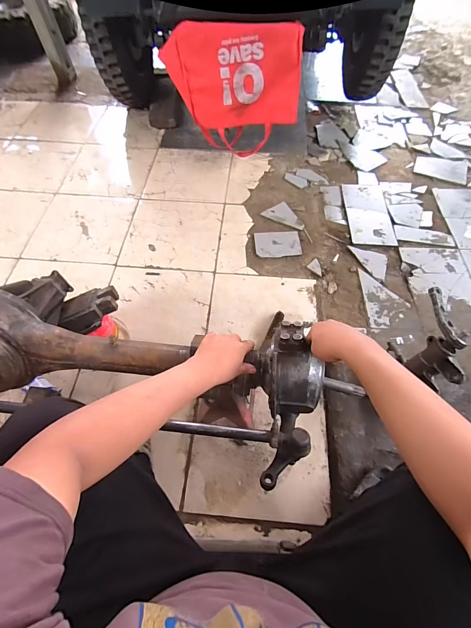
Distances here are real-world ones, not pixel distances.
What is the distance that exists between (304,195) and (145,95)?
103.6cm

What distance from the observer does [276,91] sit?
1.152 meters

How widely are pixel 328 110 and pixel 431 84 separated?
0.680m

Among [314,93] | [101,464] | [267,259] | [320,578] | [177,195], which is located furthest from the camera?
[314,93]

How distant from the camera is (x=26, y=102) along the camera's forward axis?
1.526 m

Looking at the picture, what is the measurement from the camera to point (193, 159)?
4.744 ft

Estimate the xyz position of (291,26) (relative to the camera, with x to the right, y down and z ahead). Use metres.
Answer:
(0.187, -0.957, 1.003)

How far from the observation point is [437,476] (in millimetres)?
334

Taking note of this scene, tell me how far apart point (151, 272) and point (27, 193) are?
26.74 inches

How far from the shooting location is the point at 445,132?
5.012ft

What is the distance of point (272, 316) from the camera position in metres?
1.065

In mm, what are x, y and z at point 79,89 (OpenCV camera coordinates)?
(-846, -1219, 1632)

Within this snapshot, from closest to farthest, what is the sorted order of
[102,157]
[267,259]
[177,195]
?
1. [267,259]
2. [177,195]
3. [102,157]

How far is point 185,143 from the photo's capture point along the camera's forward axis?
1.481 metres

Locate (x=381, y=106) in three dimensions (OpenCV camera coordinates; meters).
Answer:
(0.787, -1.120, 1.623)

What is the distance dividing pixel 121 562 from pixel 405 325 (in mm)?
1022

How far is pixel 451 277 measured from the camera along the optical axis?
1.134 m

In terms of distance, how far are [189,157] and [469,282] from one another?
130.6cm

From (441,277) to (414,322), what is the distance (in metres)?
0.250

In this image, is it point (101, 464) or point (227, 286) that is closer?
point (101, 464)

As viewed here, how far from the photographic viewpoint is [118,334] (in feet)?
3.351

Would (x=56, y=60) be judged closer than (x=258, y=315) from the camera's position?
No

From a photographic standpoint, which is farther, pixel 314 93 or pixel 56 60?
pixel 314 93
